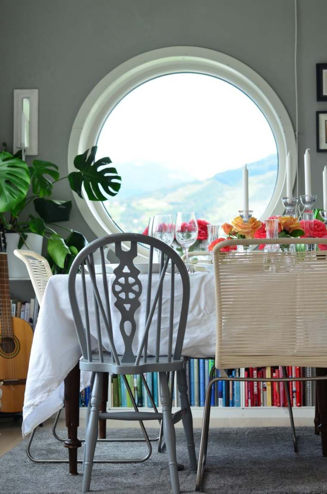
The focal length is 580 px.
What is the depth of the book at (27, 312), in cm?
351.8
